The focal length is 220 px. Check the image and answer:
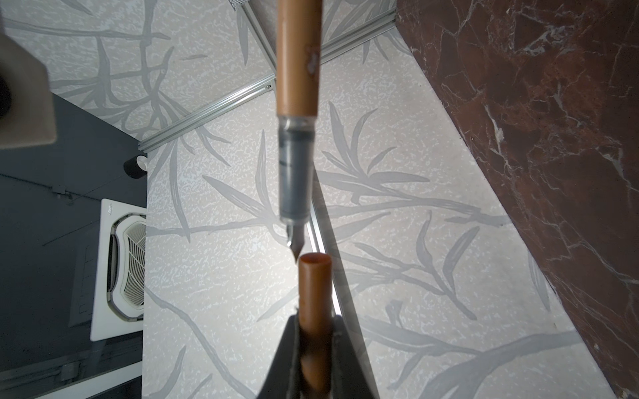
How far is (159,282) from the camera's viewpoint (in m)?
0.669

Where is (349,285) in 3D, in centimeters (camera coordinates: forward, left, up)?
(52.1, -7.3, -18.8)

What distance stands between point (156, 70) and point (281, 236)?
570mm

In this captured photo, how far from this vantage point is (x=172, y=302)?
0.638 m

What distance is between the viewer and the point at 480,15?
33.1cm

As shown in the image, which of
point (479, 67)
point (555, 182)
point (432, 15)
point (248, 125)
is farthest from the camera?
point (248, 125)

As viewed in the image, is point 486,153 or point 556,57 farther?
point 486,153

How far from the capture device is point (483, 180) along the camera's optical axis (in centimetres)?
49.5

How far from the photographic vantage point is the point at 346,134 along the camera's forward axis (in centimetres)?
63.6

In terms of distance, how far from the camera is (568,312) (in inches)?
14.23

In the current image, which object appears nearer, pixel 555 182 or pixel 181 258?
pixel 555 182

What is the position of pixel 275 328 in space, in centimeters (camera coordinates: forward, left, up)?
(53.9, 10.3, -29.3)

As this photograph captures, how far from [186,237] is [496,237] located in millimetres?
805

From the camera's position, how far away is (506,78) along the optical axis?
32.5 cm

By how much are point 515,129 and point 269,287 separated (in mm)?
574

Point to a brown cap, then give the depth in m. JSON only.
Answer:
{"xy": [314, 287], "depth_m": 0.078}

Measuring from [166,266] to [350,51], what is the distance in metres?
0.846

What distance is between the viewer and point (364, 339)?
1.577 ft
